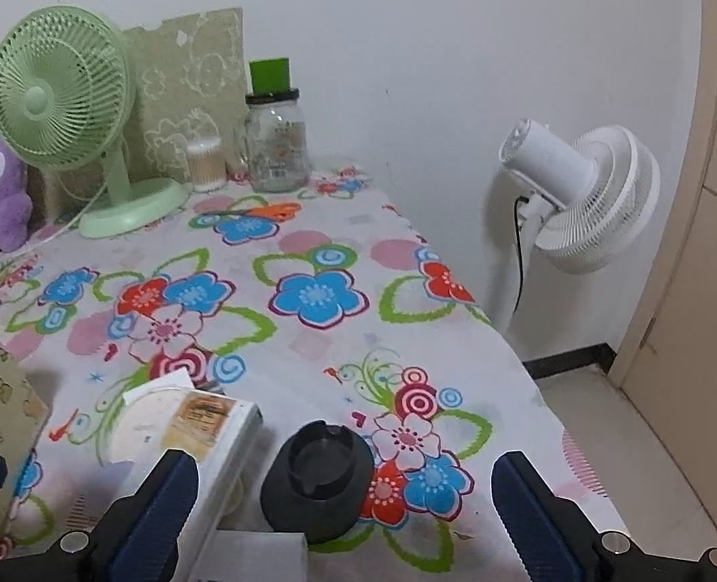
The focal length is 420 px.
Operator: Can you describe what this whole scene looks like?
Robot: A table with a colorful flower-patterned cloth stands by a white wall, holding a pale green fan, a glass jar, a black holder and a few boxes. A white fan stands beside the table near a door. Two dark gripper fingers reach in from the bottom of the view.
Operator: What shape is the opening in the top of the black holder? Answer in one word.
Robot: Round
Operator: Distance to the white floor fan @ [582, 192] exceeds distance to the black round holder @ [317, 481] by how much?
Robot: By about 41.0 centimeters.
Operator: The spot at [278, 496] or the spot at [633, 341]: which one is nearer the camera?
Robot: The spot at [278, 496] is closer.
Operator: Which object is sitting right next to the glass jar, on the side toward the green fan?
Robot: A small whitish cylinder
